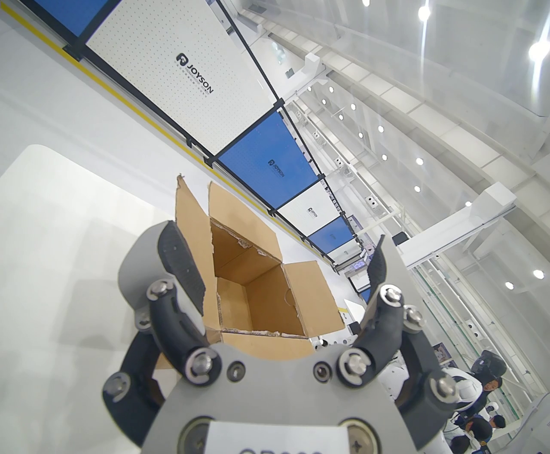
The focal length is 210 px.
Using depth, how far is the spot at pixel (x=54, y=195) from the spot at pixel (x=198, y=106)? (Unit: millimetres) About 2121 millimetres.
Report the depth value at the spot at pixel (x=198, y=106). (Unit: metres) About 2.045 metres.
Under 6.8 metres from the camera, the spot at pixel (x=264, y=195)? Yes.
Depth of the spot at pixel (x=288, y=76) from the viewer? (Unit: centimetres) About 751.0 centimetres.
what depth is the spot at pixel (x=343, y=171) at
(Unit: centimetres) About 766.4 centimetres.
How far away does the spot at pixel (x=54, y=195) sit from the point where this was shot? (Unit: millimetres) About 334 millimetres.
